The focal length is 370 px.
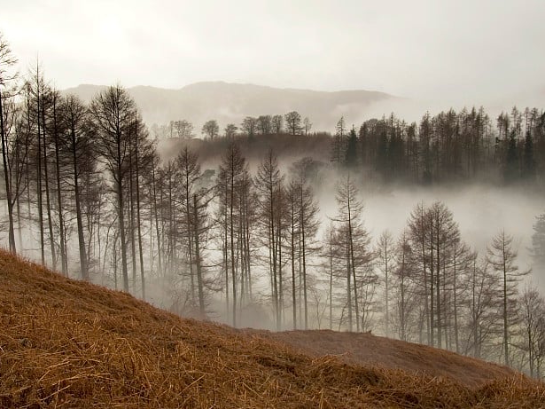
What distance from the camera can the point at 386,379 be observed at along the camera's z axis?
594 cm

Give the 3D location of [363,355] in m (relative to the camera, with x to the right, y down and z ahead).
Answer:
(3.28, 5.45, 13.67)

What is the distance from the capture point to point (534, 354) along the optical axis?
29352 millimetres

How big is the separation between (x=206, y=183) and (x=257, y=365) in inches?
2616

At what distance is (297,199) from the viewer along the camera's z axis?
3368 centimetres

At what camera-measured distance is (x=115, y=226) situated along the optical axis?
34.0 metres

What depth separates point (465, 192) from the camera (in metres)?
78.4

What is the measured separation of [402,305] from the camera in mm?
34007

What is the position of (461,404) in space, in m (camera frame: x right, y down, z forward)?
(2.56, 2.72, 5.23)

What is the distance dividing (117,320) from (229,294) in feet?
120

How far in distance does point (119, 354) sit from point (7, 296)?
11.6 feet

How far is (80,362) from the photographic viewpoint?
12.9 ft

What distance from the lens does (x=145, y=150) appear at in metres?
25.0

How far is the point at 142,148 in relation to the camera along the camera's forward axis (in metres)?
24.9

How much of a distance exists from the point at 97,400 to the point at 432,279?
3112 centimetres

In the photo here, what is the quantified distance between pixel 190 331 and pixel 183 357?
2.67 metres

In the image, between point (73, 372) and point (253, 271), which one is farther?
point (253, 271)

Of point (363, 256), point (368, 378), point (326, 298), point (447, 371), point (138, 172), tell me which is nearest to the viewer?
point (368, 378)

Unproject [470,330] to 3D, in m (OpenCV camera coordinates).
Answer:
(18.48, 11.83, 36.15)

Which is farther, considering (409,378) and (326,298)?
(326,298)

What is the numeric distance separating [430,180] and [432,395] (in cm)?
8185

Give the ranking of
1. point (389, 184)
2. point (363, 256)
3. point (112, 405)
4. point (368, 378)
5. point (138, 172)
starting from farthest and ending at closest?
point (389, 184), point (363, 256), point (138, 172), point (368, 378), point (112, 405)
